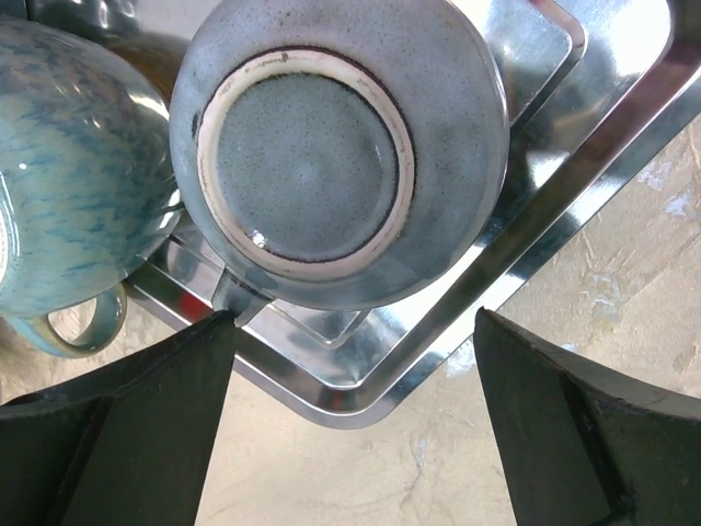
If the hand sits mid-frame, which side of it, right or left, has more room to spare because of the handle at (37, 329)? Right
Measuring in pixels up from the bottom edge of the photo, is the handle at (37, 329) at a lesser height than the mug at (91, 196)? Yes
